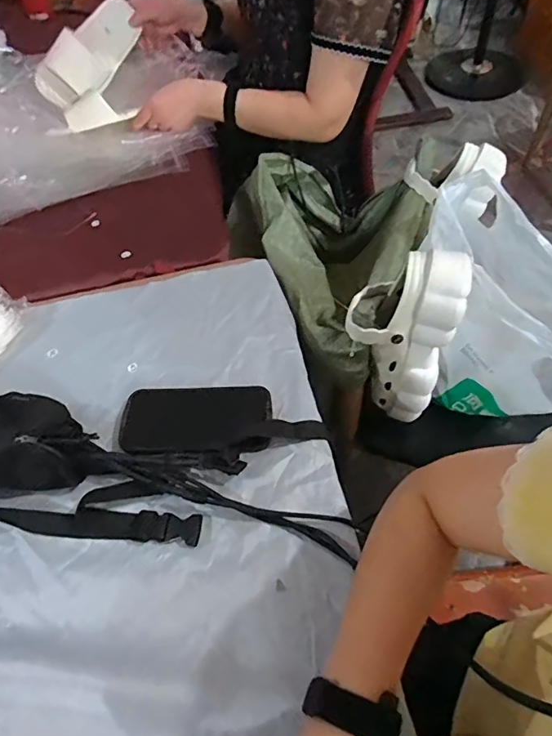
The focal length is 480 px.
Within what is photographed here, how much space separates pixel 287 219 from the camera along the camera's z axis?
789 mm

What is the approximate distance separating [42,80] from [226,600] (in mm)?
936

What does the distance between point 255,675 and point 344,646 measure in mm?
118

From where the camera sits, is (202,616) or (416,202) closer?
(202,616)

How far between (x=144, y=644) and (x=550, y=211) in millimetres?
1702

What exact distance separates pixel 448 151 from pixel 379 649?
2058 millimetres

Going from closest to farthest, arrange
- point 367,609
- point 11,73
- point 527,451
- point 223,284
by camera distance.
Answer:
point 527,451 → point 367,609 → point 223,284 → point 11,73

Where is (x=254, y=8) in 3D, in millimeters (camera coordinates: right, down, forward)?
(-37, -617, 825)

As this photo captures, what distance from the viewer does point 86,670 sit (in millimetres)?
418

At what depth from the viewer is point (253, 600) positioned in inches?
17.26

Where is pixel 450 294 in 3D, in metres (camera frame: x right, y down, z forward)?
(0.197, -0.083, 0.544)

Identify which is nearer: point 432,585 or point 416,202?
point 432,585

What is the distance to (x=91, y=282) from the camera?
0.706m

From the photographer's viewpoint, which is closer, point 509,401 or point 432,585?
point 432,585

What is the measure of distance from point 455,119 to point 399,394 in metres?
1.821

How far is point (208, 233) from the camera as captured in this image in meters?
0.760

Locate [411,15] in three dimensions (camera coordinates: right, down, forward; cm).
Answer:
(21.9, -56.8, 76.9)

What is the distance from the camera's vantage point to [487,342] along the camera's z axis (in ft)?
2.183

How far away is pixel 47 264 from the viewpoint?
0.742 m

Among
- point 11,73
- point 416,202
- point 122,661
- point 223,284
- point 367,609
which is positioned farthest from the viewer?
point 11,73

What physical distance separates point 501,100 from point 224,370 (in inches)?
87.44

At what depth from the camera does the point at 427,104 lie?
89.53 inches

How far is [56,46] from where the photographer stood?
0.861 meters
